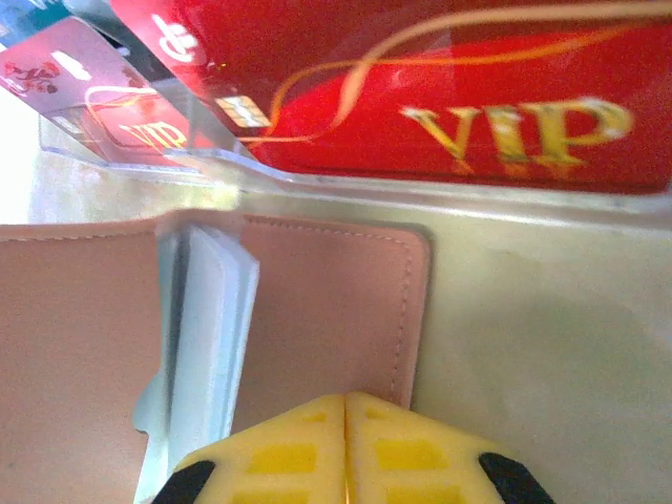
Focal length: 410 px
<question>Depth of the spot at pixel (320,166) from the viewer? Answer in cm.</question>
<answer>around 9.2 centimetres</answer>
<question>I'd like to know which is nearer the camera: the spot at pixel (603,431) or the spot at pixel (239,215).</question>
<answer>the spot at pixel (603,431)</answer>
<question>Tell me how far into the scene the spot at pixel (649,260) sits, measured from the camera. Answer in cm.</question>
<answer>around 6.4 centimetres</answer>
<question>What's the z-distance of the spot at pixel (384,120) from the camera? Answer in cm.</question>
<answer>around 6.8 centimetres</answer>
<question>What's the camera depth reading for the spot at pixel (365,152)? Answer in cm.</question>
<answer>around 7.9 centimetres</answer>
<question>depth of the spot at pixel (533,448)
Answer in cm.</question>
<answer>around 7.4 centimetres</answer>
